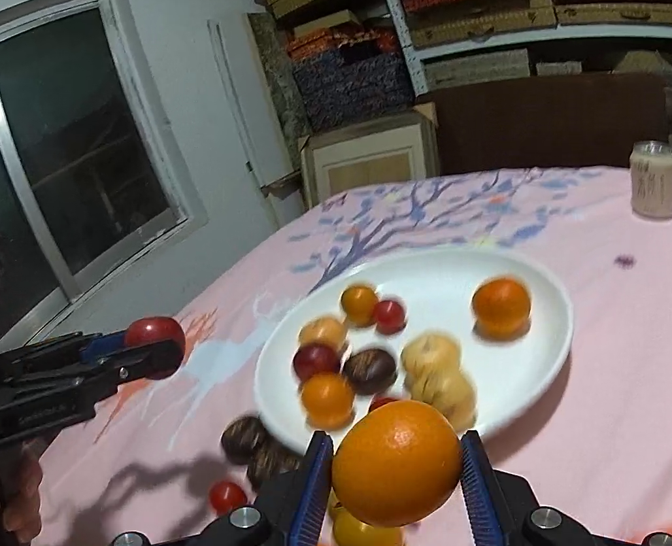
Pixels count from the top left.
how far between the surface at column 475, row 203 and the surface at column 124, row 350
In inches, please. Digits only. 21.0
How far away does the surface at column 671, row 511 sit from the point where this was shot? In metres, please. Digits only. 0.123
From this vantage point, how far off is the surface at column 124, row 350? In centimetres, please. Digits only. 20.1
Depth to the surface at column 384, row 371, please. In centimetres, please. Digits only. 28.5
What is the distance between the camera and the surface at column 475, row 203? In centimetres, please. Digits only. 59.2
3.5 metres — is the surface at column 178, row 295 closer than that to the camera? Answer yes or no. Yes.
